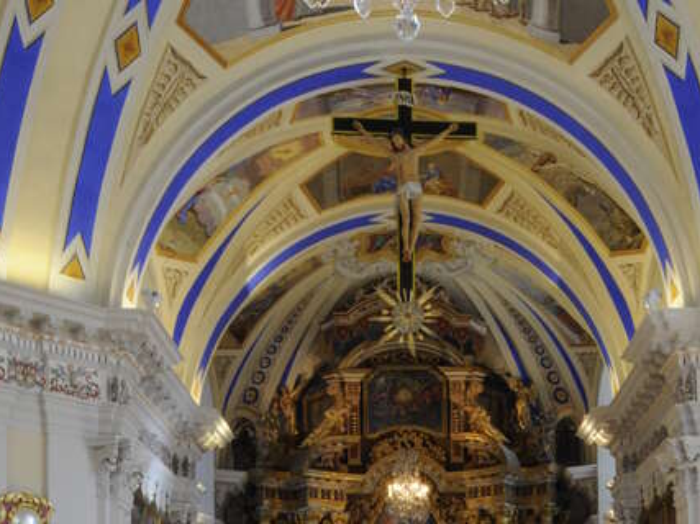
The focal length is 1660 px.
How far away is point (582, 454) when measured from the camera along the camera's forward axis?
27832mm

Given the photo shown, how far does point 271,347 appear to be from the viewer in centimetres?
2725

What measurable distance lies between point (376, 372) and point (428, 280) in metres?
3.48

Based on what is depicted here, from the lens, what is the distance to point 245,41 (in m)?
16.6

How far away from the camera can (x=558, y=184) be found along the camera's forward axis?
20.1 metres

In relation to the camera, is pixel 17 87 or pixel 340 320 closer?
pixel 17 87

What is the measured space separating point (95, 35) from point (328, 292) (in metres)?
12.2

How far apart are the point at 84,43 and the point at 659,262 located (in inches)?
256

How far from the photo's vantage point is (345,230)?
74.5ft

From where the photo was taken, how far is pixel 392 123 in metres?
17.3

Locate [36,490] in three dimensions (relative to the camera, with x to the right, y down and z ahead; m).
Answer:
(-2.75, 2.01, 14.69)

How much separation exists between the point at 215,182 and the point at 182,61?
351 centimetres

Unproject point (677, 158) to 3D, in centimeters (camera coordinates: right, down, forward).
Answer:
(322, -102, 1619)

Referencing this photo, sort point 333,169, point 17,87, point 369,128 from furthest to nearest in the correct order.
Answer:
point 333,169 > point 369,128 > point 17,87

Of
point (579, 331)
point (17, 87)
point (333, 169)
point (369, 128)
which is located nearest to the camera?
point (17, 87)

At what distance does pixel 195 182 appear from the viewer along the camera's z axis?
17.9m

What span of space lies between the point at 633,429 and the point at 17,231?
8.37 m

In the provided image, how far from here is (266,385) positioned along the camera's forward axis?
27.7 meters

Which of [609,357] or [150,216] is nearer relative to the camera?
[150,216]

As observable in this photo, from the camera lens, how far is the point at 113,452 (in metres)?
15.3

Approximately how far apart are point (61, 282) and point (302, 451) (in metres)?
14.0

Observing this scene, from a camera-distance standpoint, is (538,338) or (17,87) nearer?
(17,87)

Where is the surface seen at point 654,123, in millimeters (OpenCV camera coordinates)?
(3019, -1372, 16354)
